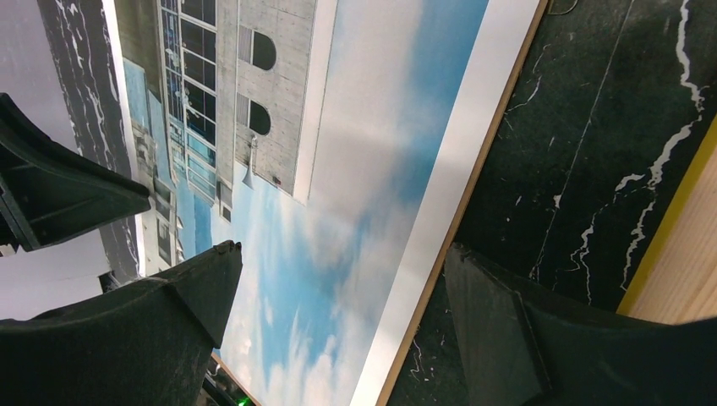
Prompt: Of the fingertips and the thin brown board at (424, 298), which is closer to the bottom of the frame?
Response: The thin brown board at (424, 298) is nearer the bottom of the frame than the fingertips.

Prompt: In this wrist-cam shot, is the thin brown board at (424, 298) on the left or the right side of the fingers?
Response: Easy: right.

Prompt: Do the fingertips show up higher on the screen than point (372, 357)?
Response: Yes.

